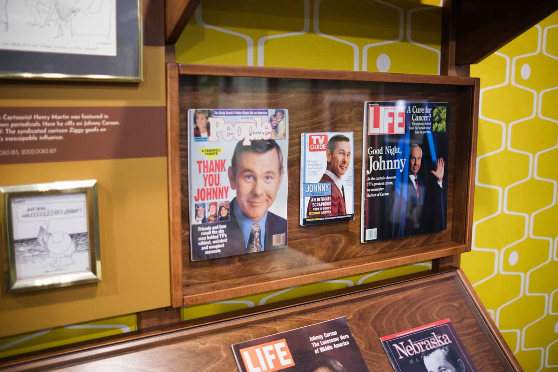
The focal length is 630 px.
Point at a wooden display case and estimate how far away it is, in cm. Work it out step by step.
Position in the image: (312, 115)
Opposite edges: (171, 202), (475, 142)
Size in pixels = √((475 − 171)² + (202 − 142)²) = 310 px
True size ≈ 64.3 cm
Depth = focal length × true size / size in pixels = 630 × 64.3 / 310 = 130.7 cm
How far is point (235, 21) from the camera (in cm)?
122.7
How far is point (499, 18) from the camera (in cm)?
135.0
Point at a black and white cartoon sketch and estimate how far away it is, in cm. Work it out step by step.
Position in the image: (50, 235)
Opposite edges: (39, 277), (58, 196)
Size in pixels = √((58 − 39)² + (277 − 196)²) = 83 px
True size ≈ 14.5 cm
Depth = focal length × true size / size in pixels = 630 × 14.5 / 83 = 110.1 cm
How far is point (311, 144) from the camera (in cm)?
129.9
